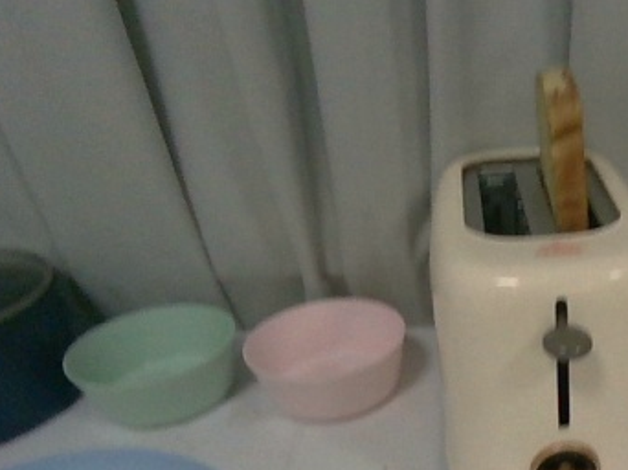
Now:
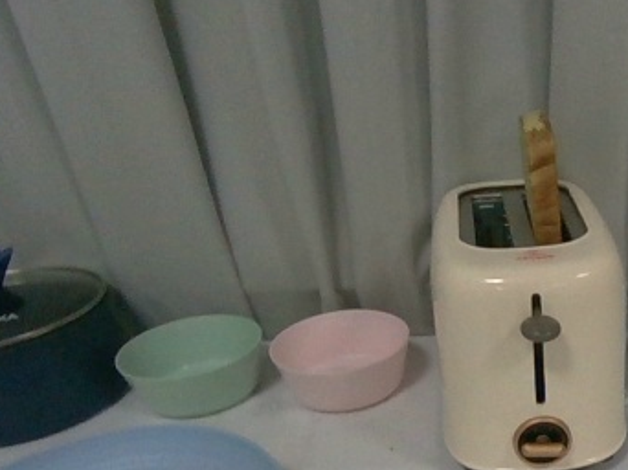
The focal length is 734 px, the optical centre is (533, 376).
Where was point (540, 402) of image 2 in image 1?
[564, 426]
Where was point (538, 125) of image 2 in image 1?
[561, 85]
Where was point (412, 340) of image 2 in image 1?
[409, 334]
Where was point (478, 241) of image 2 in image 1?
[487, 226]
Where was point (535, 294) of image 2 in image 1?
[559, 299]
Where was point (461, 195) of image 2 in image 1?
[466, 169]
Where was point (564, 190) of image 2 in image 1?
[590, 164]
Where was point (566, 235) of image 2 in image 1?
[593, 221]
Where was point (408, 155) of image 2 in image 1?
[402, 119]
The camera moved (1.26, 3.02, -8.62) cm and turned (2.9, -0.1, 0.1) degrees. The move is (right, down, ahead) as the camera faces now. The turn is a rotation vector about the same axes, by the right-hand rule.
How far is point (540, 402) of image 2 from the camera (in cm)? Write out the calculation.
Same point in image 1: (564, 426)
Lens distortion: small
Corrected for the turn = (564, 426) rotated by (-2.9, 0.1, -0.1) degrees = (566, 463)
Parallax in y = 463 - 402 = 61 px
Pixels from centre = 463 - 376 = 87 px
Depth = (focal length * move down - pixels from centre * move ahead) / parallax = (734 * 3.02 - 87 * (-8.62)) / 61 = (2216.68 - (-749.94)) / 61 = 2966.62 / 61 = 48.6 cm
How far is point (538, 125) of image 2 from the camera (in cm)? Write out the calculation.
Same point in image 1: (561, 85)
Lens distortion: small
Corrected for the turn = (561, 85) rotated by (-2.9, 0.1, -0.1) degrees = (561, 127)
Parallax in x = 561 - 538 = 23 px
Pixels from centre = 561 - 533 = 28 px
Depth = (focal length * move right - pixels from centre * move ahead) / parallax = (734 * 1.26 - 28 * (-8.62)) / 23 = (924.84 - (-241.36)) / 23 = 1166.2 / 23 = 50.7 cm
